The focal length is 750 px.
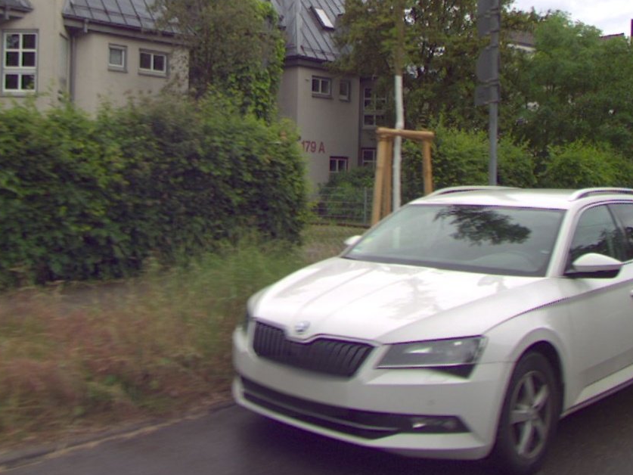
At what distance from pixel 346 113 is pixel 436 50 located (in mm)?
4893

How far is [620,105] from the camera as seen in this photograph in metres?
23.8

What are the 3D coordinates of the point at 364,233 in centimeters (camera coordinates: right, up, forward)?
(34, 4, 583)

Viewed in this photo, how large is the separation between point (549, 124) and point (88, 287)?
19193 mm

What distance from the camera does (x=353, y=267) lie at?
16.4 feet

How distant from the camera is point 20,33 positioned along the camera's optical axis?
69.3 feet

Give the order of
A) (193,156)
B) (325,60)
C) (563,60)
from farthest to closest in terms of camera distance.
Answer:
1. (325,60)
2. (563,60)
3. (193,156)

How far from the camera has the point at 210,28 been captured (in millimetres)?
20520

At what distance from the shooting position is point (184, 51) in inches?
916

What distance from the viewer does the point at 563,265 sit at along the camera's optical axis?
475 centimetres

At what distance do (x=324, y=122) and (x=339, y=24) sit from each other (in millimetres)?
3581

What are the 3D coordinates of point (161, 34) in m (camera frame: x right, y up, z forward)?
(-4.31, 5.45, 20.29)

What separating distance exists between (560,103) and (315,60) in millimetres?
8474

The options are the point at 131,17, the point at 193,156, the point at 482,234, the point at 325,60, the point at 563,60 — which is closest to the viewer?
the point at 482,234

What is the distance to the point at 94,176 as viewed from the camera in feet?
29.9

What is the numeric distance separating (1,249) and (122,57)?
582 inches

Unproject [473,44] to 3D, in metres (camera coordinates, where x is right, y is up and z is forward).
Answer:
(4.68, 5.69, 23.63)

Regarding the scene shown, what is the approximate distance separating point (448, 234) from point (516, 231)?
0.84 m

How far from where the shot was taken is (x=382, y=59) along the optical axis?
27.2 meters

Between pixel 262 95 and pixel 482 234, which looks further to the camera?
pixel 262 95

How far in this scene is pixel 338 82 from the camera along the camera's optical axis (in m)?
29.1

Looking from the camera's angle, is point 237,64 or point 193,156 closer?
point 193,156

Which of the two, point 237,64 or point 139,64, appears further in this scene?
point 237,64
